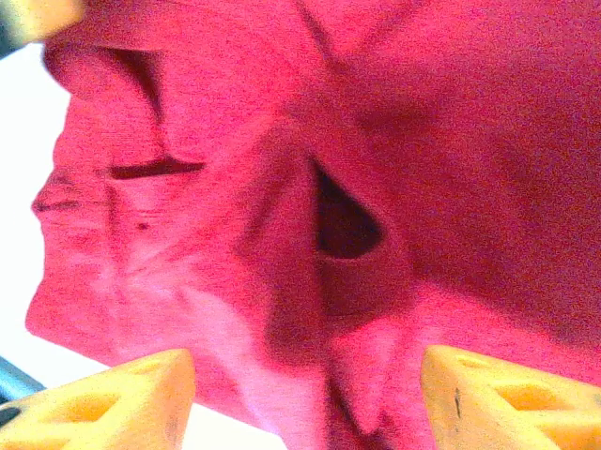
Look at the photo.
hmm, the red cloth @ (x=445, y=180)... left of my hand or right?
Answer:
Right.
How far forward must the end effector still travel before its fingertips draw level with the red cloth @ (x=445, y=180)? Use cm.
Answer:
7.0 centimetres.
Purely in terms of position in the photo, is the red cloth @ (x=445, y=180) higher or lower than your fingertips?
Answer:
Higher.
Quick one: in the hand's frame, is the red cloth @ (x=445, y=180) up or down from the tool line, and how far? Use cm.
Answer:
2.6 centimetres up.
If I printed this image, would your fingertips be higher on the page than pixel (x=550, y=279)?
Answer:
No.
